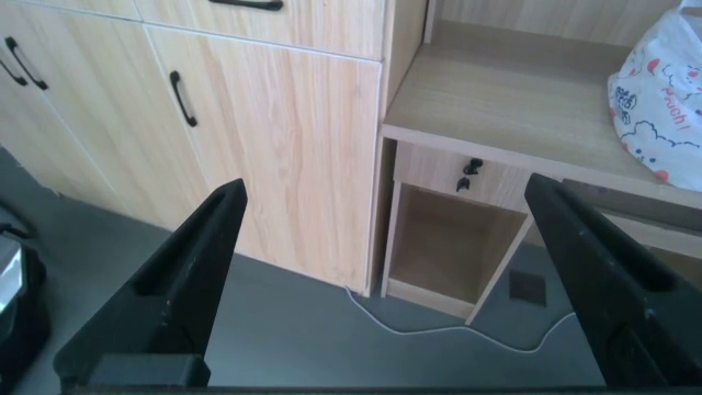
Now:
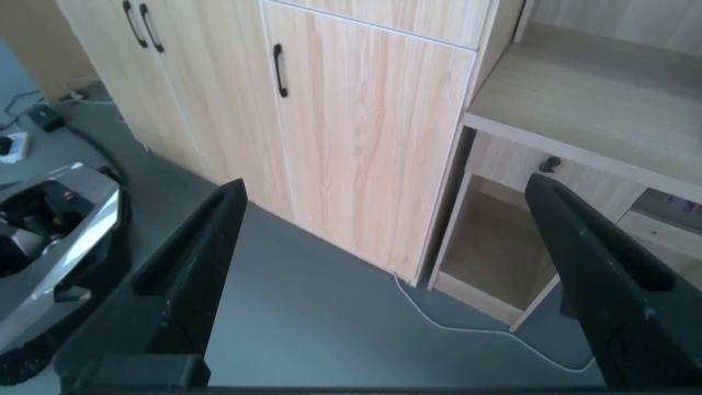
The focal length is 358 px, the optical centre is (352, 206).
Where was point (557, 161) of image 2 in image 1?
[479, 163]
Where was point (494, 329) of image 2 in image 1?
[450, 326]
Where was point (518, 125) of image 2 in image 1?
[436, 131]
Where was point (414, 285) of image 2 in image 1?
[367, 296]
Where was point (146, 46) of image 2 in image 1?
[25, 84]
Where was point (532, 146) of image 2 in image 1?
[453, 150]
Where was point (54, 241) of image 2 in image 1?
out of view
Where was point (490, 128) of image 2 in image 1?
[410, 137]
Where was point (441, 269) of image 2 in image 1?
[390, 276]
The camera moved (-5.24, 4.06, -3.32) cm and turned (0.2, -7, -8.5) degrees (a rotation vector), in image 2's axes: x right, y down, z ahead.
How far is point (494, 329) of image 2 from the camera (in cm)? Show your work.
In image 1: (450, 326)
Lens distortion: small
Corrected for the turn = (450, 326) rotated by (-0.2, 7, 8.5) degrees = (479, 349)
Shift in y = 349 - 329 = 20 px
Pixels from centre = 349 - 206 = 143 px
Depth = (focal length · move down - pixels from centre · move ahead) / shift = (358 · 4.06 - 143 · (-3.32)) / 20 = (1453.48 - (-474.76)) / 20 = 1928.24 / 20 = 96.4 cm
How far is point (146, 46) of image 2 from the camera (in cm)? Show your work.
In image 1: (25, 84)
Lens distortion: small
Corrected for the turn = (25, 84) rotated by (-0.2, 7, 8.5) degrees = (116, 57)
Shift in x = 116 - 146 = -30 px
Pixels from centre = 116 - 352 = -236 px
Depth = (focal length · move right - pixels from centre · move ahead) / shift = (358 · (-5.24) - (-236) · (-3.32)) / (-30) = (-1875.92 - 783.52) / (-30) = -2659.44 / (-30) = 88.6 cm
